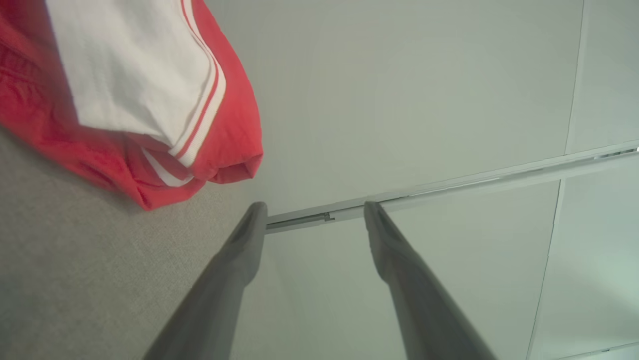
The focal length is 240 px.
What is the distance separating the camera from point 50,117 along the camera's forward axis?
0.12 m

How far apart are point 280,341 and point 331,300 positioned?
1.809 ft

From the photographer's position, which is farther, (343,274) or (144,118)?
(343,274)

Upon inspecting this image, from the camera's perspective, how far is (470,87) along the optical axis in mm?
648

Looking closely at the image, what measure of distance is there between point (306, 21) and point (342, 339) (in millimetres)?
1135

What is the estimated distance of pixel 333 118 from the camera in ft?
2.21

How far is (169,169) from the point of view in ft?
0.61

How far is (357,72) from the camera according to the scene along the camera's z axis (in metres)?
0.62

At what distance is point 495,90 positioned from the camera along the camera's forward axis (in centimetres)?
65.3

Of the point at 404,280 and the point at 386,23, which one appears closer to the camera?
the point at 404,280

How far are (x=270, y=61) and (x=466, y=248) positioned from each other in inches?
34.42

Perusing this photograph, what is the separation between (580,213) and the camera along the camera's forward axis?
0.77m

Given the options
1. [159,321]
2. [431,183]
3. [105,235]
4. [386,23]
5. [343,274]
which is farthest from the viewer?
[343,274]

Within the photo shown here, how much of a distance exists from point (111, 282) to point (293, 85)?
0.59 metres

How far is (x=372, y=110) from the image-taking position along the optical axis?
66.7 cm

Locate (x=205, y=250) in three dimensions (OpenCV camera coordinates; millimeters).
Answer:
(-120, 61, 259)

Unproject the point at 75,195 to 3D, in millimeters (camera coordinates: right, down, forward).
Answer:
(-147, 2, 142)
